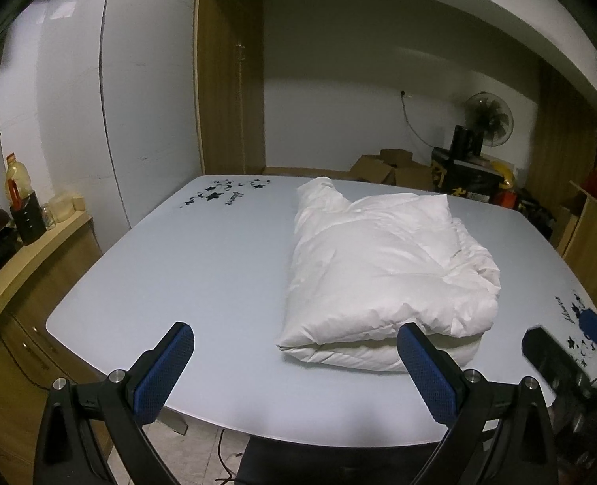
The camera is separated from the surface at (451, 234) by 27.4 centimeters.
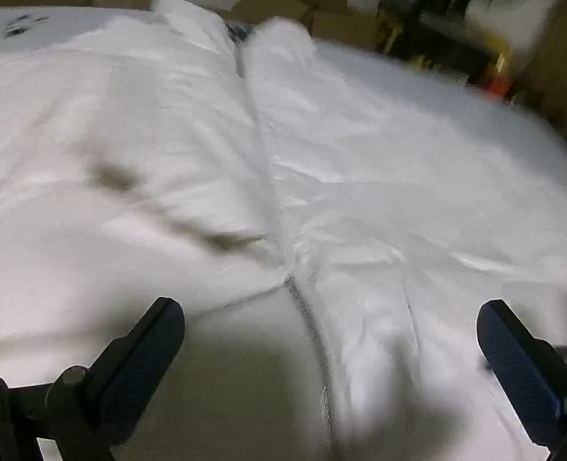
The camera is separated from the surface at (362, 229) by 24.3 centimeters.
